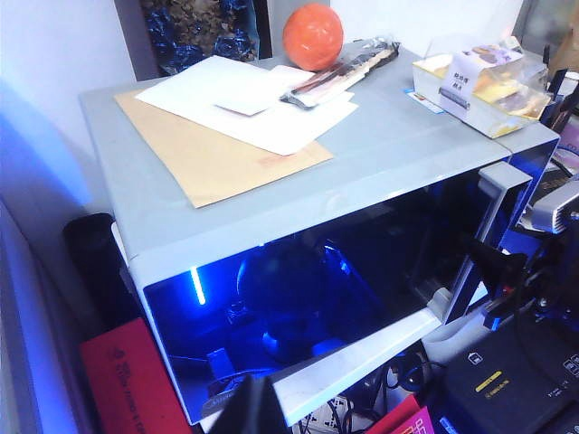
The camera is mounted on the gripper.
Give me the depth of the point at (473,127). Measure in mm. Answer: 432 mm.
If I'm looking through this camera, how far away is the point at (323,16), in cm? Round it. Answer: It's roughly 48 cm from the lens.
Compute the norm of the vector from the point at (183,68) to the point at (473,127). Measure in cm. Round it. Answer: About 44 cm, straight-line.
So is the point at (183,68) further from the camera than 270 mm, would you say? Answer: Yes.
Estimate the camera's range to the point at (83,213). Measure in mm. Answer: It's about 841 mm away.
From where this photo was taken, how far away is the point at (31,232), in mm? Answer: Somewhere near 803 mm.
